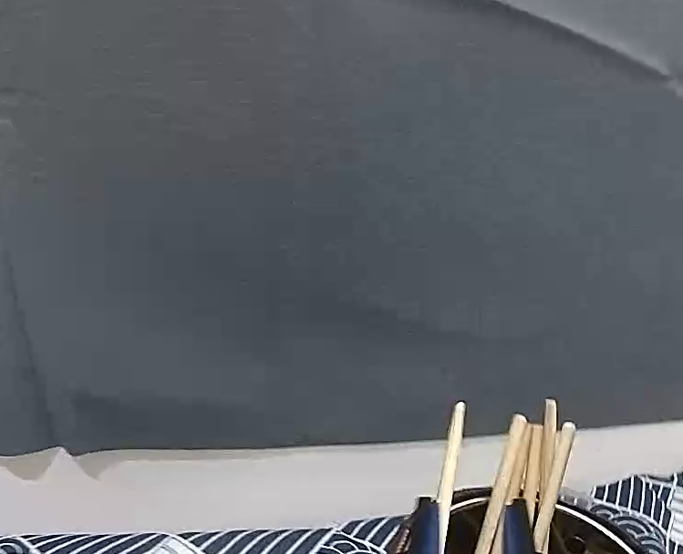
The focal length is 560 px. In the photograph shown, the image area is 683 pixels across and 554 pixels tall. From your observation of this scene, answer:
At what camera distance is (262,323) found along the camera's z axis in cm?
32.8

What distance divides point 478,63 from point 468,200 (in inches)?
3.18

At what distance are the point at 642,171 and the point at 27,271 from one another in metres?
0.37

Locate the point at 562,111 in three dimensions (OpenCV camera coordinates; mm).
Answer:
(120, -99, 295)

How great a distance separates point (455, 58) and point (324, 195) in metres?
0.10

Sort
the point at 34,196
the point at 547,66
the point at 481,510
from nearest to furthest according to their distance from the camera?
the point at 481,510, the point at 34,196, the point at 547,66

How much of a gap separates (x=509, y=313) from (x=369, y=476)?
154 mm

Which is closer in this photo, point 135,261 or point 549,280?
point 135,261

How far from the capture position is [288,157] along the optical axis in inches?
11.07

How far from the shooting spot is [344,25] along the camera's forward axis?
25.2cm

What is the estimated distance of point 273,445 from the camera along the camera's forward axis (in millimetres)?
380

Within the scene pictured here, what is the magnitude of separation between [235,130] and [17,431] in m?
0.24

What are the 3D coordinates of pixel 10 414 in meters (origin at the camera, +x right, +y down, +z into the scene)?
(-0.221, 0.075, 0.314)

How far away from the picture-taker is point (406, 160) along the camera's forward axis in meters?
0.29

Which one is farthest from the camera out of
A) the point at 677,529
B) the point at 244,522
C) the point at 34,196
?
the point at 677,529

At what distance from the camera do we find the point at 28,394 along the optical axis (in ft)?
1.02

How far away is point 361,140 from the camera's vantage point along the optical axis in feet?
0.93

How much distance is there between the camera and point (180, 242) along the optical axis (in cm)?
29.1

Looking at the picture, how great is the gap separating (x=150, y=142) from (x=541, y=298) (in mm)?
263

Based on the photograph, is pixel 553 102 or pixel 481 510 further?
pixel 553 102

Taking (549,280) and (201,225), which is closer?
(201,225)

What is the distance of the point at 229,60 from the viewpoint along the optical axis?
0.25 metres

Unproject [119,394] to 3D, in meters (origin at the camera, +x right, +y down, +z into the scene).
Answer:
(-0.141, 0.066, 0.329)
